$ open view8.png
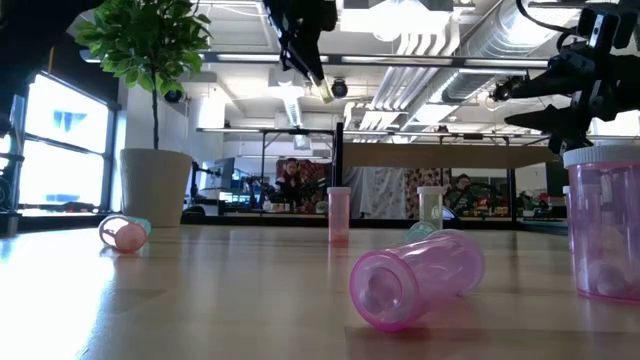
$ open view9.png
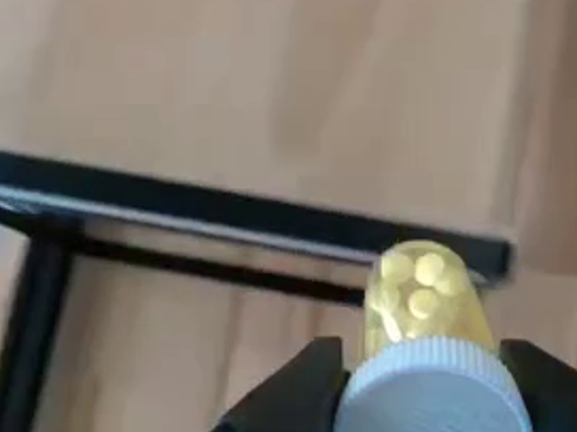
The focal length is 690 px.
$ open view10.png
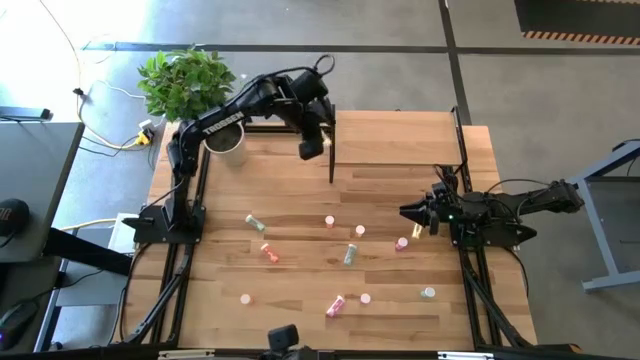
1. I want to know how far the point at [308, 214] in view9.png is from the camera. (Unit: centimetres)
19.2 cm.
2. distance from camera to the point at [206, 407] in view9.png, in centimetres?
36.0 cm.
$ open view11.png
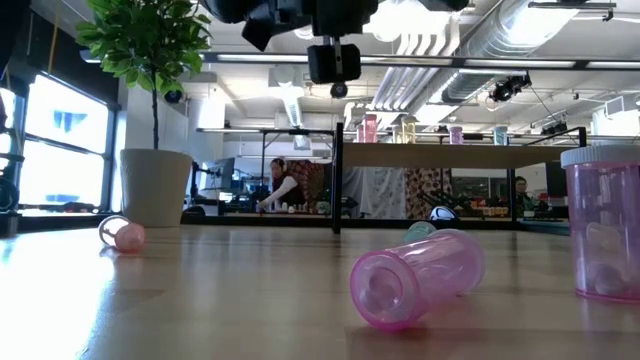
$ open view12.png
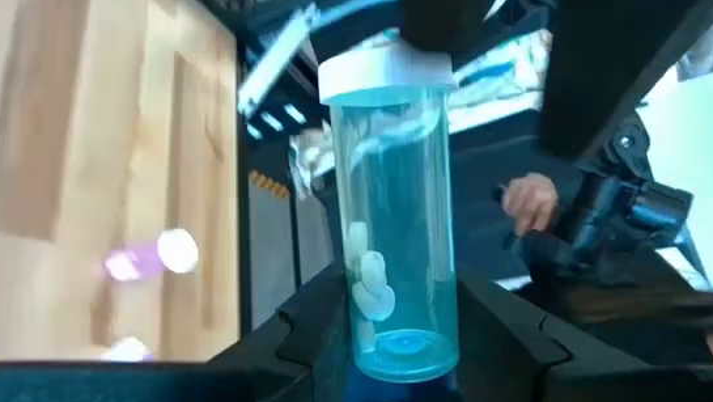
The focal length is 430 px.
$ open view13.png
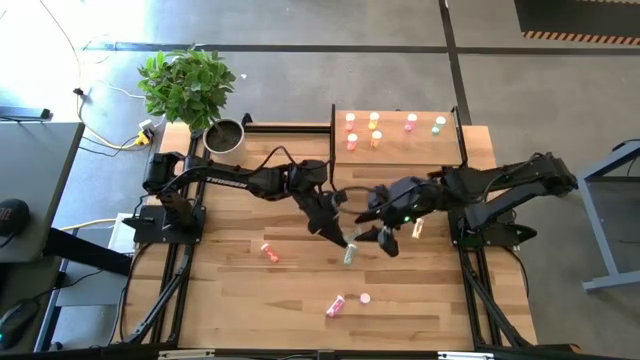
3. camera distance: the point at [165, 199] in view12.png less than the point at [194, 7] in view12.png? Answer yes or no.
Yes.
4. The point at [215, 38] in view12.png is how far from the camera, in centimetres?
48.8 cm.
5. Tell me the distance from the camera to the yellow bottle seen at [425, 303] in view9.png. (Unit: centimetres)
10.1 cm.
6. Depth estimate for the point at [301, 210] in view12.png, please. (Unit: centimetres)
244.7 cm.
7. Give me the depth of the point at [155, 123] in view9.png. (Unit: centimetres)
23.9 cm.
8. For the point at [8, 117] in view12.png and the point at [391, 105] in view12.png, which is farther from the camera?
The point at [8, 117] in view12.png.
